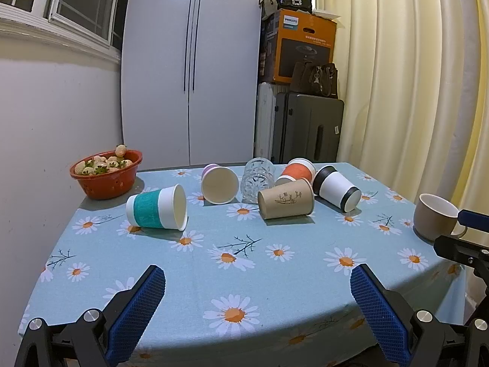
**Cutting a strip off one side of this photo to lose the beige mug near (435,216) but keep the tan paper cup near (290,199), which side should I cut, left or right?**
right

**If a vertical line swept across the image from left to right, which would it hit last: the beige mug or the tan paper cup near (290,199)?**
the beige mug

